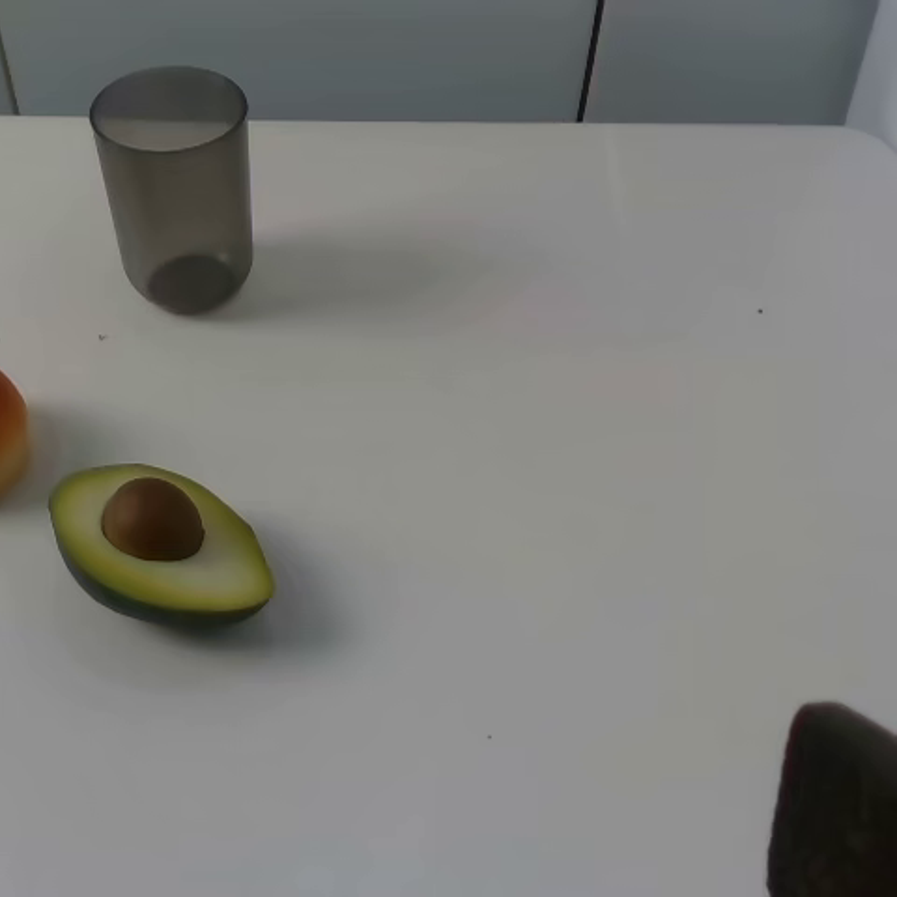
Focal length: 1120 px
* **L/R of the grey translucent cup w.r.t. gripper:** Left
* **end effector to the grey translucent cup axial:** 40.6 cm
